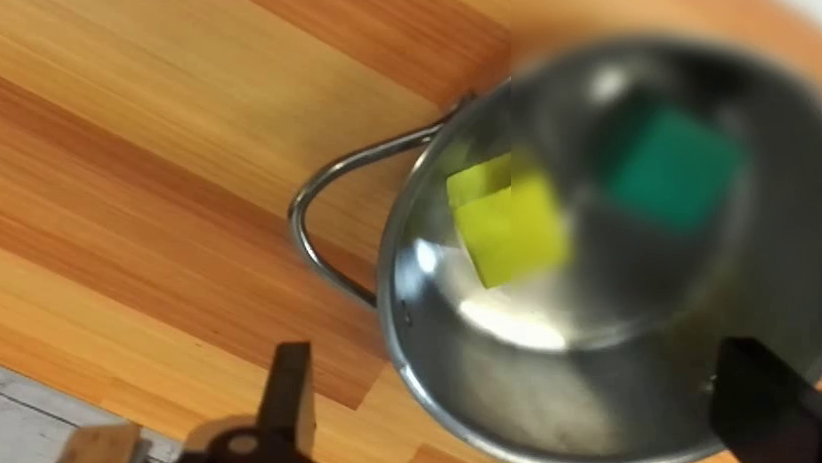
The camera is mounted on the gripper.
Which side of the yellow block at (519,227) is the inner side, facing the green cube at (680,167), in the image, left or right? right
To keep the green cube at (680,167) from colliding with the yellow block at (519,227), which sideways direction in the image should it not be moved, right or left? left
